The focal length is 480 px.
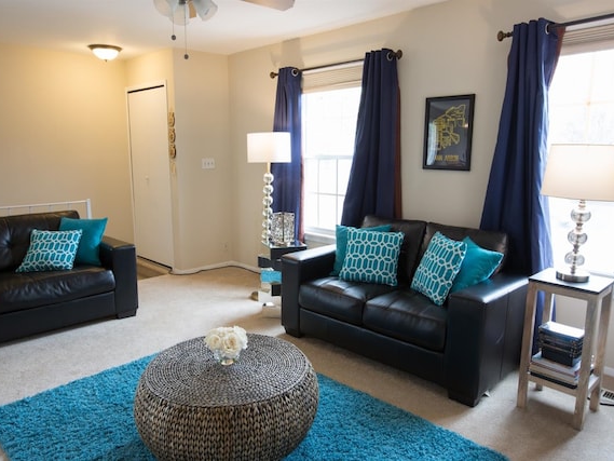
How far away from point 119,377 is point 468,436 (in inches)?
77.6

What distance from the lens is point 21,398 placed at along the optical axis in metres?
2.59

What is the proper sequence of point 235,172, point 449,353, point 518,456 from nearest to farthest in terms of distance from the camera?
point 518,456 < point 449,353 < point 235,172

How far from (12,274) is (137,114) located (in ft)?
8.66

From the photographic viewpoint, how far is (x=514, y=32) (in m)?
2.99

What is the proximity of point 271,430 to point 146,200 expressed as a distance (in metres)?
4.29

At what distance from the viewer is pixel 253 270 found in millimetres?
5344

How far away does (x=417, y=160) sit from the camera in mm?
3721

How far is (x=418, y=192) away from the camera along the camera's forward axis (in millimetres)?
3744

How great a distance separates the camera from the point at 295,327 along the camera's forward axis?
3.45 meters

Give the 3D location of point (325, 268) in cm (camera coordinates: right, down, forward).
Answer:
(13, 28, 354)

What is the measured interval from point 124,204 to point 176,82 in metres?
1.83

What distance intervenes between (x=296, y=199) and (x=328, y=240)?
51cm

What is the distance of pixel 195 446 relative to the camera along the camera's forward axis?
1.80m

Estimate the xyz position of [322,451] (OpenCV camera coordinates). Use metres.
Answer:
(0.07, 1.00, 2.17)

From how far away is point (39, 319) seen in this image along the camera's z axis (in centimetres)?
337

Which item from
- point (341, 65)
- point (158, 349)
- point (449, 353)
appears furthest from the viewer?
point (341, 65)

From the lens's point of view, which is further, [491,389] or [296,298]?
[296,298]

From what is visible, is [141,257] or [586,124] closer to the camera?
[586,124]

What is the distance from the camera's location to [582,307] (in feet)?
9.98

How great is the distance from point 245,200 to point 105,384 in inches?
115

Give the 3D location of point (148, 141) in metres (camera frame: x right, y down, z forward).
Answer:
(-1.82, -1.01, 5.42)

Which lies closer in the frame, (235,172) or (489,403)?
(489,403)
